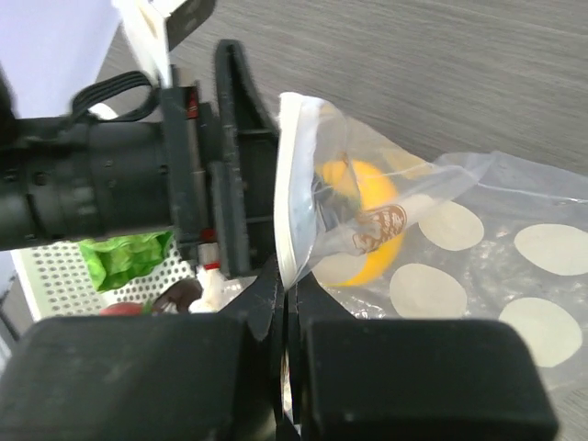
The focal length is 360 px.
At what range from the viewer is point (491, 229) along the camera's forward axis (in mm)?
288

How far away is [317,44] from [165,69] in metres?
0.276

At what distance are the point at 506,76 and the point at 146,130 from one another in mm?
295

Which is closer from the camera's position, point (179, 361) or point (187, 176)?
point (179, 361)

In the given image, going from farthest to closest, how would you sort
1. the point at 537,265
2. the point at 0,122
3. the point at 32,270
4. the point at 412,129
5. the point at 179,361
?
the point at 32,270 > the point at 412,129 > the point at 537,265 > the point at 0,122 > the point at 179,361

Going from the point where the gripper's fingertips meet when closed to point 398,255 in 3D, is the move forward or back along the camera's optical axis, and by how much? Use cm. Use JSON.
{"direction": "forward", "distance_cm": 16.0}

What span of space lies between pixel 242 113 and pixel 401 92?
235 millimetres

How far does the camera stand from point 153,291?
45.6cm

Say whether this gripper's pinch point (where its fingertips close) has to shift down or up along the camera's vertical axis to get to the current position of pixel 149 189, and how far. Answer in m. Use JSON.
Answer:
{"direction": "up", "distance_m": 0.032}

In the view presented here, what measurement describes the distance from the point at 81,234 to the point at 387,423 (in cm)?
16.9

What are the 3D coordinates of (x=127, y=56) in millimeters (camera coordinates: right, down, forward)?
(-247, -240, 524)

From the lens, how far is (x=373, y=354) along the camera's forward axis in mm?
32

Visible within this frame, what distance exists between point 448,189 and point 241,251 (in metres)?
0.220

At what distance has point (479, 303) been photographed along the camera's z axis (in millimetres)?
286

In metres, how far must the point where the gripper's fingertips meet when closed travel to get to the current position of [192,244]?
0.043

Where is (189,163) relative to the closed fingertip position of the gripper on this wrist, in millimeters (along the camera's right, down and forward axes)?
(-42, -42, 4)

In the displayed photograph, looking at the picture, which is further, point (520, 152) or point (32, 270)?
point (32, 270)

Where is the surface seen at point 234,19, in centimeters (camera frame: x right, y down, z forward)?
(-7.4, -24.6, 43.9)

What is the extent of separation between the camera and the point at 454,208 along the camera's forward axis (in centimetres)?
29.6

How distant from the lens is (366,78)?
35.8 cm

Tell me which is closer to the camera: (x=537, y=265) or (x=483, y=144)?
(x=537, y=265)

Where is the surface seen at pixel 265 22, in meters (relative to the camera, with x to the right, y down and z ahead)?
(-0.035, -0.231, 0.418)

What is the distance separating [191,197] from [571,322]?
0.948 feet

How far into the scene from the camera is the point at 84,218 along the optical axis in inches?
6.16

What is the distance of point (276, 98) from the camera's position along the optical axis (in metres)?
0.404

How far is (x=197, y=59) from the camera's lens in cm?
46.0

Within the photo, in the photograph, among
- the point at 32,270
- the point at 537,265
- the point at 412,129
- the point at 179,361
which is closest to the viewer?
the point at 179,361
